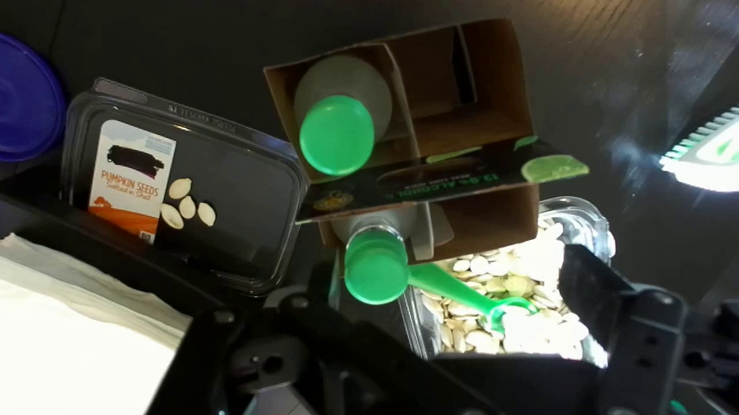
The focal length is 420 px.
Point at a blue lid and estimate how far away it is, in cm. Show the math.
Pixel: (32, 97)
Opposite edges: (32, 51), (32, 157)
Size in the image = 157 - 51 = 106 px
True size ≈ 7.5 cm
Depth = focal length · true size / size in the image = 420 · 7.5 / 106 = 29.7 cm
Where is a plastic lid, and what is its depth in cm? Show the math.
Pixel: (337, 128)
Opposite edges: (336, 95), (336, 175)
Size in the image = 175 - 95 = 80 px
True size ≈ 2.8 cm
Depth = focal length · true size / size in the image = 420 · 2.8 / 80 = 14.7 cm
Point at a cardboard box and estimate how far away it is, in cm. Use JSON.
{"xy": [458, 148], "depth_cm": 19.5}
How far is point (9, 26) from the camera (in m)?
0.278
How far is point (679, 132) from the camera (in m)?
0.313
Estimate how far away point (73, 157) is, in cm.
30.6
